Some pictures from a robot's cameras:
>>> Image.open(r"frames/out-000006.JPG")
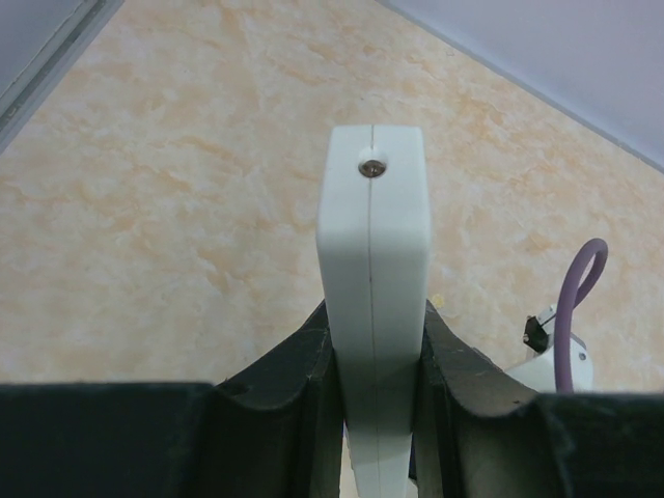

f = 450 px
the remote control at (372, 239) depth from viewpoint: 75 millimetres
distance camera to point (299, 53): 553 millimetres
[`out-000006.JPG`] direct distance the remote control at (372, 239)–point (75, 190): 427 millimetres
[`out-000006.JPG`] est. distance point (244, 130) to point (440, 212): 245 millimetres
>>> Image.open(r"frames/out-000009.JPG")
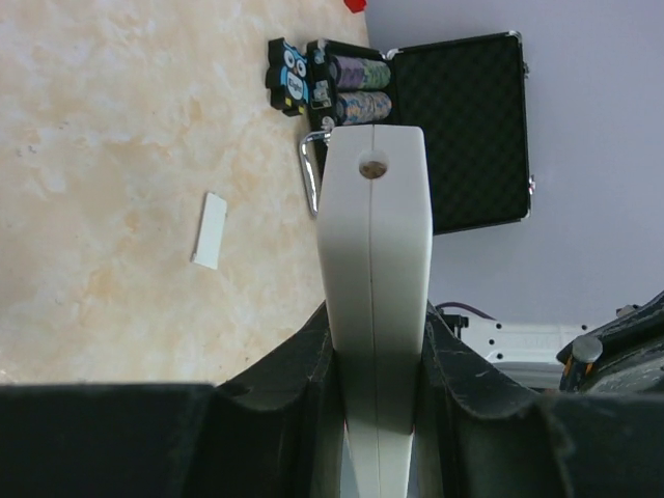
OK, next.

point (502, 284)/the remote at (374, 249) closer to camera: the remote at (374, 249)
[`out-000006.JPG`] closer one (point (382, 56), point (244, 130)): point (244, 130)
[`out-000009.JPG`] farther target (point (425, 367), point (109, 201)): point (109, 201)
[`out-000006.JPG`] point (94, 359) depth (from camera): 388 millimetres
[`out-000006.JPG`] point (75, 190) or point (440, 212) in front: point (75, 190)
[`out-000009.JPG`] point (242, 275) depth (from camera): 424 millimetres
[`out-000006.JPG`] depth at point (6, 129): 430 millimetres
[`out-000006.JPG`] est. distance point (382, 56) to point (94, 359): 481 millimetres
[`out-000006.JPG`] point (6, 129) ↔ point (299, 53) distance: 309 millimetres
